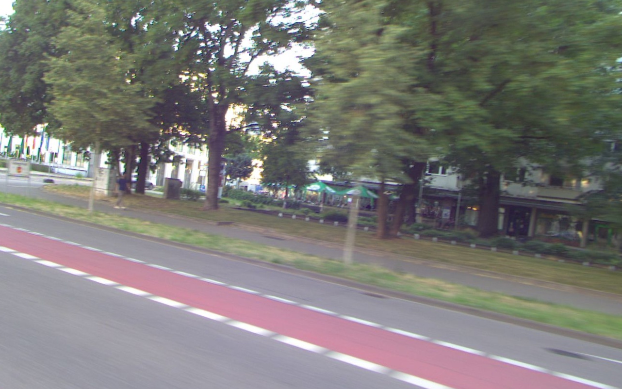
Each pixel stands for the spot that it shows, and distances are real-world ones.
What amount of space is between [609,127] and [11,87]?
2632 cm

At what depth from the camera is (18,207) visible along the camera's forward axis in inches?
653

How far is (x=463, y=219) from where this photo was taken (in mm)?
48726

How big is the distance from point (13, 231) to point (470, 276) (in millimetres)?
12251

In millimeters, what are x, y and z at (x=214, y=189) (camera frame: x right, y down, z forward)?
(-4858, -210, 23550)

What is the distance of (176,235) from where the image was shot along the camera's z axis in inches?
571

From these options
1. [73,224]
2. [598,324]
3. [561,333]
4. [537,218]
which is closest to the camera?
[561,333]

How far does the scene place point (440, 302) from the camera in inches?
383

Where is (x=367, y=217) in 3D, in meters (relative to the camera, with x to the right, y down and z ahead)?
(4.24, 1.71, 37.33)

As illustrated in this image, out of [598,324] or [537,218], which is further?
[537,218]

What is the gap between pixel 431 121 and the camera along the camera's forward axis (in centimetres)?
1385

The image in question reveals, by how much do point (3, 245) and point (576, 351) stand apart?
10093 millimetres

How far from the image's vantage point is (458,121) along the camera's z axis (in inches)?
538

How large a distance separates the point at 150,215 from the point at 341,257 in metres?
10.0

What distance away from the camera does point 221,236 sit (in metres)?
15.7

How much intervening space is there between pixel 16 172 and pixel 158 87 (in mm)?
7701

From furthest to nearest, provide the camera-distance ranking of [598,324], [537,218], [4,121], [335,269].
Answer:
[537,218] → [4,121] → [335,269] → [598,324]

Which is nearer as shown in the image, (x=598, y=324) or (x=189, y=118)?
(x=598, y=324)

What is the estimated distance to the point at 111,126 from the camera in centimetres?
1627

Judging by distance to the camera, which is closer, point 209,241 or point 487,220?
point 209,241

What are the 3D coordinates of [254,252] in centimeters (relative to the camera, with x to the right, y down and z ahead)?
(-155, 154, 1299)

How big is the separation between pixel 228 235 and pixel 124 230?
3.78 meters

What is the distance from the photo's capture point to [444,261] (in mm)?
15972
